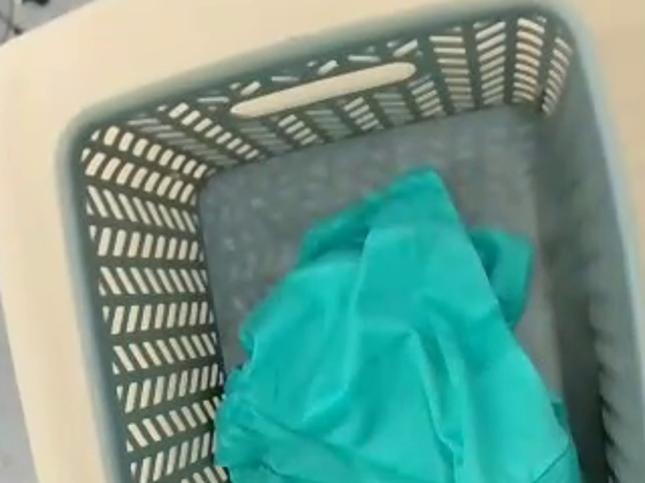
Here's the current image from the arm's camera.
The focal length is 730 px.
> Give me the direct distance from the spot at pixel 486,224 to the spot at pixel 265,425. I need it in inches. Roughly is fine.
6 inches
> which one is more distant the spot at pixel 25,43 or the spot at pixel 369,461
the spot at pixel 25,43
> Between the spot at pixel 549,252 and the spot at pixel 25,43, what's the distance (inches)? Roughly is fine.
14 inches
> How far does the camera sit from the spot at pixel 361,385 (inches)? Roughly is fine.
13 inches
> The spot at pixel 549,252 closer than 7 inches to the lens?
no
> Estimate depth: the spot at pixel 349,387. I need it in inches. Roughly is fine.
13 inches
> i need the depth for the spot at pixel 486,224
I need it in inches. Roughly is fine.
15 inches
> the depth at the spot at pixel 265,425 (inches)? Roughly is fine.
13 inches
